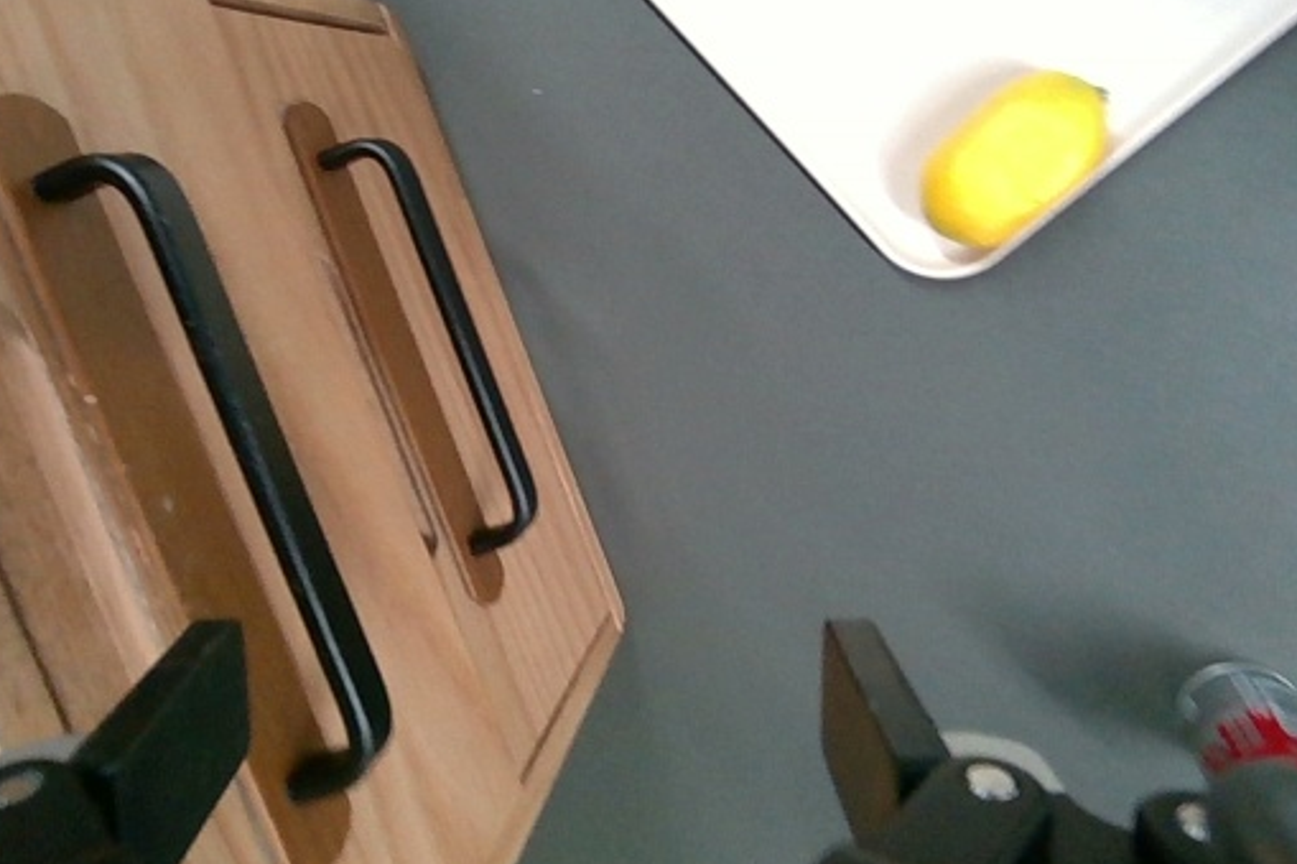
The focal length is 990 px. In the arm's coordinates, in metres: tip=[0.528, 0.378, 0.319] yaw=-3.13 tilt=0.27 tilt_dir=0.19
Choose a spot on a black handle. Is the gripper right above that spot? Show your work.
Black handle: pixel (146, 184)
Where the gripper would land: (751, 291)
Error right in the image ≈ -0.109 m
Error up in the image ≈ 0.068 m
Image right, in the arm's axes = (cos(yaw), sin(yaw)) = (cos(-3.13), sin(-3.13)) = (-1.000, -0.012)
Image up, in the arm's axes = (-sin(yaw), cos(yaw)) = (0.012, -1.000)
Move = error right × image right + error up × image up = -0.109 × (-1.000, -0.012) + 0.068 × (0.012, -1.000) = (0.110, -0.067) m
New position = tip + move = (0.528, 0.378) + (0.110, -0.067) = (0.638, 0.311) m
Length of the move = √(0.110² + (-0.067)²) = 0.129 m
Lined up (within 0.02 m)? 0.129 ≥ 0.02, so no
